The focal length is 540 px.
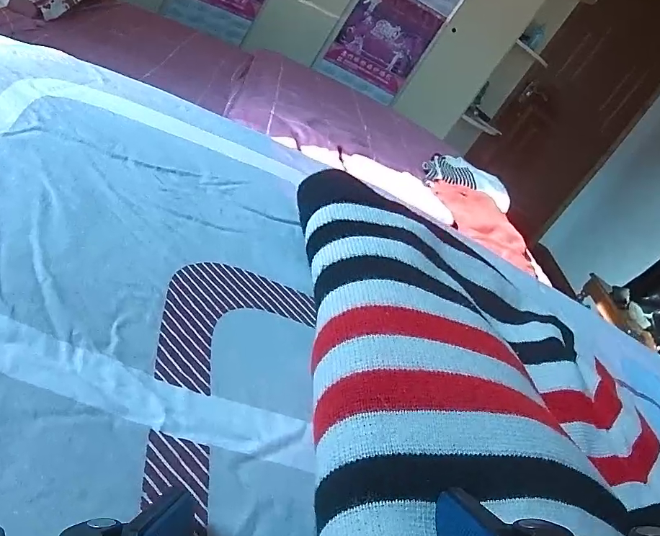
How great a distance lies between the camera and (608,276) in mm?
2997

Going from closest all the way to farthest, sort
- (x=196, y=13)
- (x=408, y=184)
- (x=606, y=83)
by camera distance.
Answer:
(x=408, y=184), (x=196, y=13), (x=606, y=83)

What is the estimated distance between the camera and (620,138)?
3.19 meters

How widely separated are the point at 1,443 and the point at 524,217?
12.010ft

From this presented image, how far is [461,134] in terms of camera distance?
2.96 meters

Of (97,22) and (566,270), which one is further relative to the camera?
(566,270)

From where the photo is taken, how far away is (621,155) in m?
3.22

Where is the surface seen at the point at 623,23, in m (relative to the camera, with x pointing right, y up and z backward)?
(1.764, 1.590, -2.721)

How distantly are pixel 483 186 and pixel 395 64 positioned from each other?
43.68 inches

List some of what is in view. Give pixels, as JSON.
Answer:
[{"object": "striped sweater", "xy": [410, 374]}]

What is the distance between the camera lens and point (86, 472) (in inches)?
6.29

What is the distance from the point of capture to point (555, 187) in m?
3.38

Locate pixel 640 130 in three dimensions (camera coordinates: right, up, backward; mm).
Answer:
(2054, 1012, -3128)

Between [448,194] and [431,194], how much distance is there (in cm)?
5.9

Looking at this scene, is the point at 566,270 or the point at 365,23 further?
the point at 566,270

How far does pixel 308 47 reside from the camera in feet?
7.83

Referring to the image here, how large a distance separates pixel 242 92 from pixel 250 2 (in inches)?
42.49

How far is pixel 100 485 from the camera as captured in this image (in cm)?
15.9
